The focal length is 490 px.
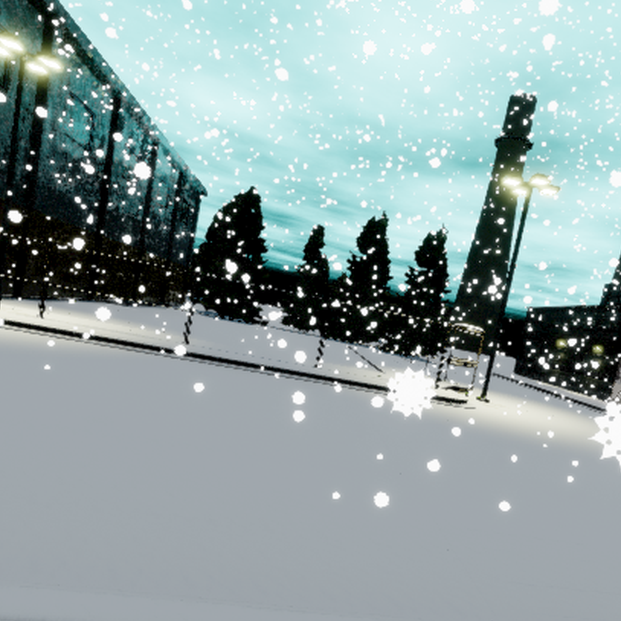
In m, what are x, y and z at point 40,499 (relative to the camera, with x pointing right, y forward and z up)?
(-2.94, 5.58, -2.14)

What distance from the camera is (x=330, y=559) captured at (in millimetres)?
5025

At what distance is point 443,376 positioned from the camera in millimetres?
31442

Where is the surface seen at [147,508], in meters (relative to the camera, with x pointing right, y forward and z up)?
(-1.86, 5.71, -2.35)

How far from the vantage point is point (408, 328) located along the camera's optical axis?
4529 centimetres

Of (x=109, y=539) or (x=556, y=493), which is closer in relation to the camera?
(x=109, y=539)

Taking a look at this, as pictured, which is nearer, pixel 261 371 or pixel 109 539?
pixel 109 539

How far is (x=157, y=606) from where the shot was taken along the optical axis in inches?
135

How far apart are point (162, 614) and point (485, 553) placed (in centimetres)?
415

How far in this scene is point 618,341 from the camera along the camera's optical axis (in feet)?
119

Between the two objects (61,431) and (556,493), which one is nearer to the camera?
(61,431)

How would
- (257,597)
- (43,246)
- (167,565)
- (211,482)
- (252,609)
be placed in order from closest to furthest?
(252,609) < (257,597) < (167,565) < (211,482) < (43,246)

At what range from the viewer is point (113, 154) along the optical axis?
41.1 meters

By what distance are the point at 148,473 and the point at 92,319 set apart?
21.0 metres

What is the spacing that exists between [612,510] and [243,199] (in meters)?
54.9

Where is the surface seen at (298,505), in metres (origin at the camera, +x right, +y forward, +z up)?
(-0.14, 6.40, -2.69)

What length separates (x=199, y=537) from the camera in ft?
16.9

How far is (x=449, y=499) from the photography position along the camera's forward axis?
7510mm

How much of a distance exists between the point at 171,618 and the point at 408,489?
5227 mm

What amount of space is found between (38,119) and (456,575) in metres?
33.4

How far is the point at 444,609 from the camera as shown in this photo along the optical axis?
430 cm

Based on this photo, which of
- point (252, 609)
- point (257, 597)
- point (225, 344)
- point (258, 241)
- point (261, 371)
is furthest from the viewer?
point (258, 241)

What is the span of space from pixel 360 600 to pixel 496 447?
9135 mm
